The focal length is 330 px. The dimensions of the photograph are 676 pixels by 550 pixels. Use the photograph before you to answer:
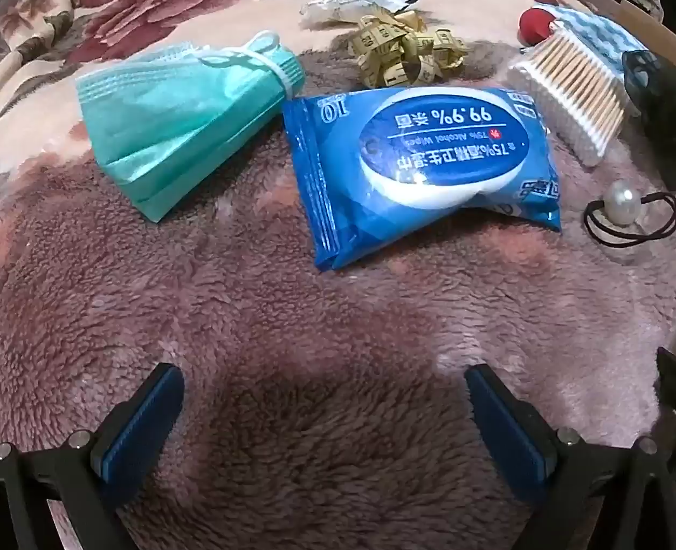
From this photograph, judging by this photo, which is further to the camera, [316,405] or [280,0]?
[280,0]

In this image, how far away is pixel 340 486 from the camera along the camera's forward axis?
0.248ft

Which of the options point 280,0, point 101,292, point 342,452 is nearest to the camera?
point 342,452

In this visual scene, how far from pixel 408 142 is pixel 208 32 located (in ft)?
0.881

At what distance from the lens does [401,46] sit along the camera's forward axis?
12.4 cm

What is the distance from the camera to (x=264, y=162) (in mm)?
136

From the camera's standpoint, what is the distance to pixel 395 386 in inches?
3.61

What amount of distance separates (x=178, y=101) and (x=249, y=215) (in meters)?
0.055

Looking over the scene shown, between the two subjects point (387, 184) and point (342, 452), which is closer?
point (342, 452)

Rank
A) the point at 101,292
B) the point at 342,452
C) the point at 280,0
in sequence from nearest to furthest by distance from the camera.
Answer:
1. the point at 342,452
2. the point at 101,292
3. the point at 280,0

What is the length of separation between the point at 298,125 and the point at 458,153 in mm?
63

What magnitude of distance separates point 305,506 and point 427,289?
0.258ft

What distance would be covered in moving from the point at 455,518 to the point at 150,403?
0.090m

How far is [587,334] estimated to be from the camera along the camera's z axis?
9.6 cm

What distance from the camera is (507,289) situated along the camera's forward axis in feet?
0.359

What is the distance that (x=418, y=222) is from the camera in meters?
0.108

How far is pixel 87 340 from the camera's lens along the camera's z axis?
9.2cm

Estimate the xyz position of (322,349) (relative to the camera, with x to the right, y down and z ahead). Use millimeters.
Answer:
(-5, 23, 100)

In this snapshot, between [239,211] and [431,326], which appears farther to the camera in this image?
[239,211]

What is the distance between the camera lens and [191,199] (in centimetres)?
13.4

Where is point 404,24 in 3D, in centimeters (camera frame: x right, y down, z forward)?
(3.4, -12.1, 12.6)

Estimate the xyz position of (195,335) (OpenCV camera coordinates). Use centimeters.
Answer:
(-4.7, 2.0, 10.2)

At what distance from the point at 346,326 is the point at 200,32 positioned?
31.7 cm
